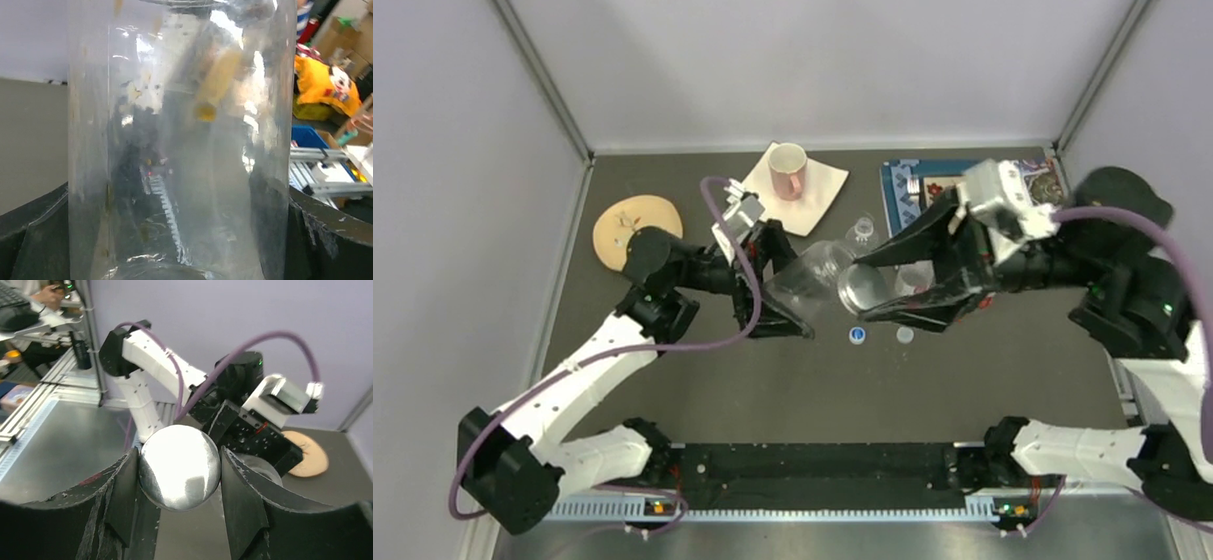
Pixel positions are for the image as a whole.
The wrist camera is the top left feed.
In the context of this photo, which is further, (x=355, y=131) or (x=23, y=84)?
(x=355, y=131)

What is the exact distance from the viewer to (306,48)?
3243mm

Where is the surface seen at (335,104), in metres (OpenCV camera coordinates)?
(1.294, -0.309, 2.740)

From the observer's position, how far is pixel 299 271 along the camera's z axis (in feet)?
0.29

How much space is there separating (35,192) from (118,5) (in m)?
0.48

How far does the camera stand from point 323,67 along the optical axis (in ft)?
8.88

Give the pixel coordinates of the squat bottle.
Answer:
(170,142)

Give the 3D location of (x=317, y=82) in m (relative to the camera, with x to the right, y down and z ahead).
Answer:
(1.089, -0.482, 2.623)

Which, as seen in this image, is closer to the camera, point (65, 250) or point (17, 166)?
point (65, 250)

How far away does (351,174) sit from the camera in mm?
929

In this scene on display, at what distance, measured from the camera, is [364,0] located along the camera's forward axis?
3652 mm

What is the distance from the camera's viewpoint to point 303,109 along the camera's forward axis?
9.076 ft

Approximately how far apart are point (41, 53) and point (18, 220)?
2.385 feet

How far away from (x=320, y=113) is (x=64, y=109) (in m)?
2.65

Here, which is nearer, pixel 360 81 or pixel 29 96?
pixel 29 96

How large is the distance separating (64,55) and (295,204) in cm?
75.0

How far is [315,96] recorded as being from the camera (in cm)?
266.3

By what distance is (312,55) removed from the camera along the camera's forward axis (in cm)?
311.5
